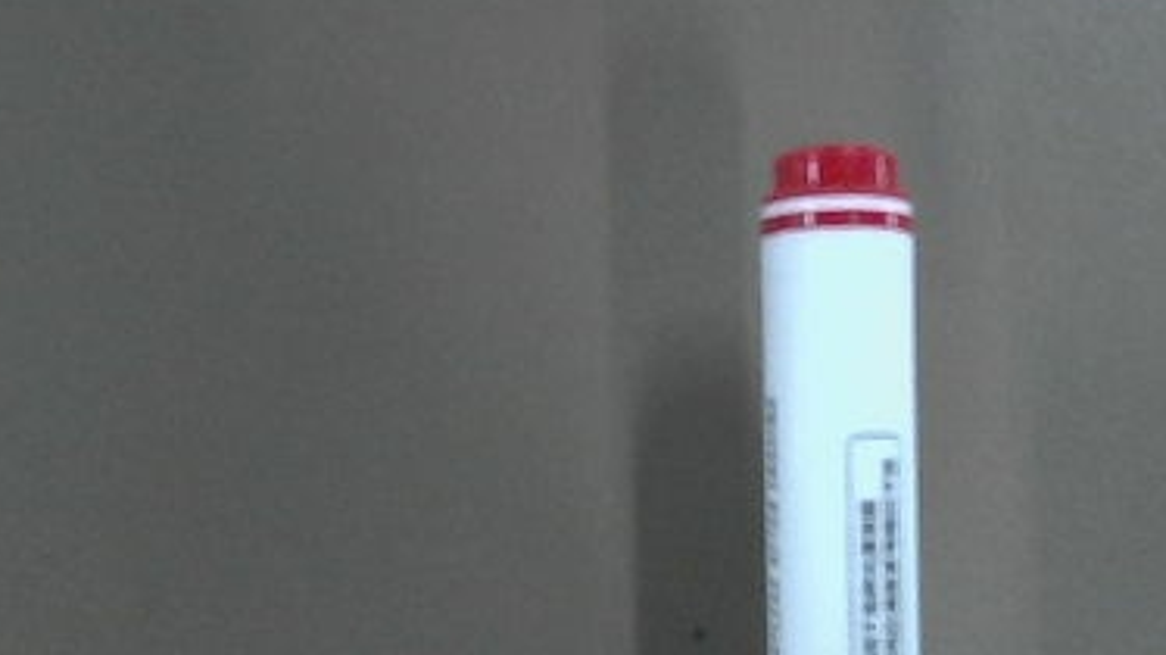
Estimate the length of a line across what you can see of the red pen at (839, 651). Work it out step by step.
Actual size ≈ 1.4 cm
Opposite edges: (768, 653), (921, 649)
Size in pixels = √((921 − 768)² + (653 − 649)²) = 153 px
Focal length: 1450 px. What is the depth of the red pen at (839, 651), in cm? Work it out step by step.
Depth = focal length × actual size / size in pixels = 1450 × 1.4 / 153 = 13.3 cm
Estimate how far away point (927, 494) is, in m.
0.183
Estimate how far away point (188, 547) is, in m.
0.184
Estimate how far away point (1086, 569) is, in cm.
18.3
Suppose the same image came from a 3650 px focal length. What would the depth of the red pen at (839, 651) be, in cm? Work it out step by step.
Depth = focal length × actual size / size in pixels = 3650 × 1.4 / 153 = 33.4 cm
